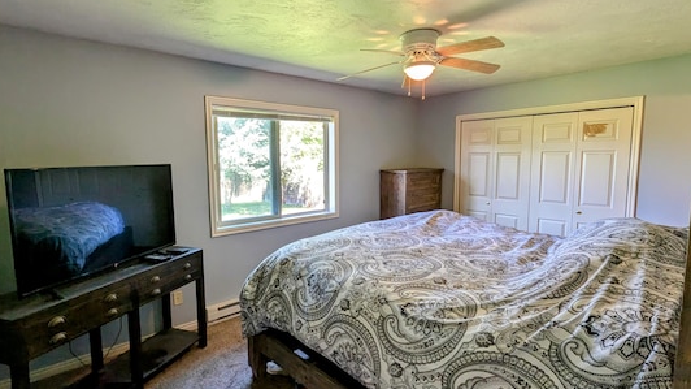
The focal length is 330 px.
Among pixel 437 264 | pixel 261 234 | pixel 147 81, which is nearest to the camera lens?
pixel 437 264

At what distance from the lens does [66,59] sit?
2076 mm

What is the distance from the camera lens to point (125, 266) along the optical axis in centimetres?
209

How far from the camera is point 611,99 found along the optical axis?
3.25 metres

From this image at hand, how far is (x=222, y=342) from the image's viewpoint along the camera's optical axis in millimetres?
2578

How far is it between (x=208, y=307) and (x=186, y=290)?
26cm

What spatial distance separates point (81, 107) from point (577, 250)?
10.2ft

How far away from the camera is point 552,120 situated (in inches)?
142

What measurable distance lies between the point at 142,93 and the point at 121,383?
1.98m

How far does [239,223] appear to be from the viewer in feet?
10.3

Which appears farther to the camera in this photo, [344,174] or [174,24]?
[344,174]

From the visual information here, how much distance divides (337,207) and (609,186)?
270cm

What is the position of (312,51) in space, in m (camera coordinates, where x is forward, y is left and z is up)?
(2.54, 0.26, 1.10)

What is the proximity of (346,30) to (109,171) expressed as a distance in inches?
68.2

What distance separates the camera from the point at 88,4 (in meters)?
1.66

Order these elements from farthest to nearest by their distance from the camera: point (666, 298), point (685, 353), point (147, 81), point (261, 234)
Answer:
point (261, 234) > point (147, 81) > point (666, 298) > point (685, 353)

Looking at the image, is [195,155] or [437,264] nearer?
[437,264]

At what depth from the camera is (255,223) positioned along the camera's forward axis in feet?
10.5

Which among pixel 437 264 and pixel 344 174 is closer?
pixel 437 264

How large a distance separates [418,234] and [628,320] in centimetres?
143

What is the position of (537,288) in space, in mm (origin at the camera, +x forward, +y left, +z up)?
(1495, -830, -407)

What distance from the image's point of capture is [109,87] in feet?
7.43

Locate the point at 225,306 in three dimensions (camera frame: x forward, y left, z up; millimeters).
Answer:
(2960, 1096, -1012)
